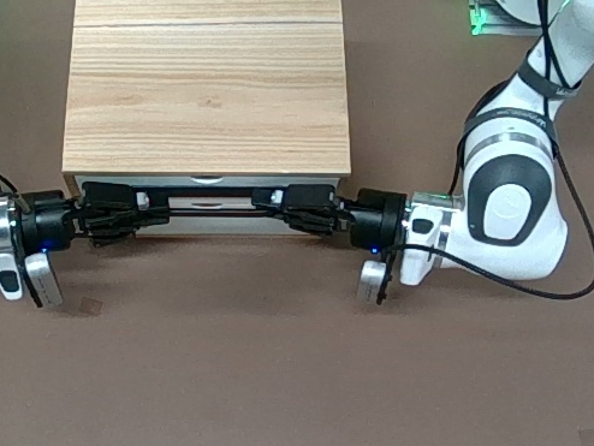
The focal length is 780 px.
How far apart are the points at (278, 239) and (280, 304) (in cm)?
9.8
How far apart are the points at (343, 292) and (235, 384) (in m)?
0.204
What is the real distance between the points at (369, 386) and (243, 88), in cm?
43.3
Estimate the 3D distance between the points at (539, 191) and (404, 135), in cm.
40.5
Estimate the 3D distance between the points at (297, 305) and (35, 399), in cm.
38.6
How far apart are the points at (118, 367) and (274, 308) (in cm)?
23.4
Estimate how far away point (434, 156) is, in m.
1.187
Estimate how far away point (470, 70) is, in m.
1.234
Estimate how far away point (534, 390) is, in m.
1.071
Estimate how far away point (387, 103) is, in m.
1.216
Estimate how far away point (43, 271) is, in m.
0.885
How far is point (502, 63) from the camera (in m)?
1.233
